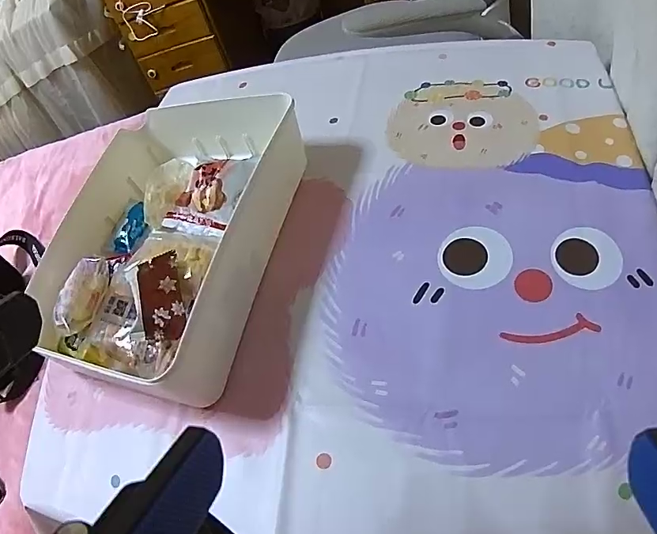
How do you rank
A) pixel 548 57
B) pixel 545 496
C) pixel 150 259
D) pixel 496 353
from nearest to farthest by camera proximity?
pixel 545 496 → pixel 496 353 → pixel 150 259 → pixel 548 57

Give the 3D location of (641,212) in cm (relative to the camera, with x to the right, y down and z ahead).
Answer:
(29.4, -5.6, 39.1)

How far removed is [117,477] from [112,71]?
1.55 meters

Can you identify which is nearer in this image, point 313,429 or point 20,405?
point 313,429

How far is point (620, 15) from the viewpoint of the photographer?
16.87 inches

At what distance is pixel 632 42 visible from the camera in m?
0.40

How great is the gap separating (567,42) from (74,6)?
153.1cm

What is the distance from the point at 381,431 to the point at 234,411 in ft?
0.43

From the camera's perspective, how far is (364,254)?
0.45 meters

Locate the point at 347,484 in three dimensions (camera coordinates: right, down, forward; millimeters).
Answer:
(9, 162, 340)

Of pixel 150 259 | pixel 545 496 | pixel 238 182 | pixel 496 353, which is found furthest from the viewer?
pixel 238 182

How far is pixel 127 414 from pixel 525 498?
14.31 inches

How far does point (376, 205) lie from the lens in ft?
1.57

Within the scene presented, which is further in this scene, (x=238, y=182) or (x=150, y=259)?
(x=238, y=182)

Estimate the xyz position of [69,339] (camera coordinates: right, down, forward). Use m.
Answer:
(-0.274, 0.070, 0.453)

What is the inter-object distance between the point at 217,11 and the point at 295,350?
4.576ft

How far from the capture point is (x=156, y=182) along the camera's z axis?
0.51 metres

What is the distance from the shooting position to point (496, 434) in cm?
32.7

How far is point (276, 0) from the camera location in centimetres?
161.5

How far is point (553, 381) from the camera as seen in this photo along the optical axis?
335mm

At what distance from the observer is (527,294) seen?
1.253 ft

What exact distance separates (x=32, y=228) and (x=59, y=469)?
25.53 inches

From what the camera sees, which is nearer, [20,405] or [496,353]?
[496,353]
